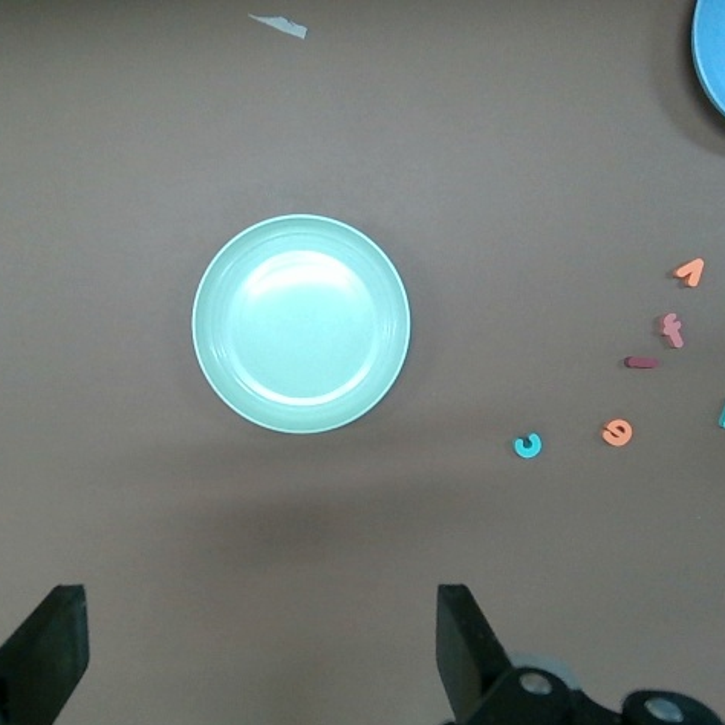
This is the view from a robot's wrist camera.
Depth of the green plate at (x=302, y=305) from the viewer? Tell me briefly.
Answer:
Maybe 550 mm.
Does the extended centerline of the gripper come within 49 mm of the green plate? Answer yes or no.
Answer:
No.
